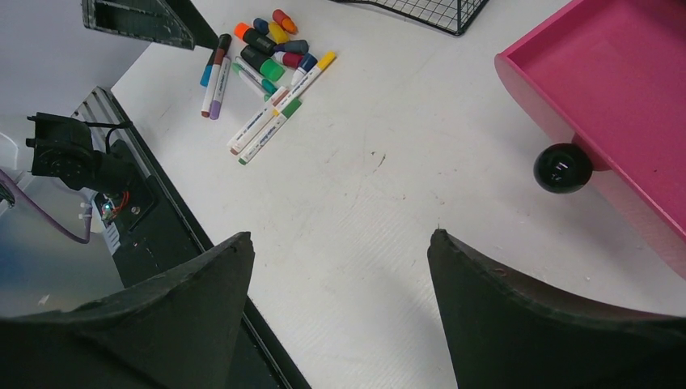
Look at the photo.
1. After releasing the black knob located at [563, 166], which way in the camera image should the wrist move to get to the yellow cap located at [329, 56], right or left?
left
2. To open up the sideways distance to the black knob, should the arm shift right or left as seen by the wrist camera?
left
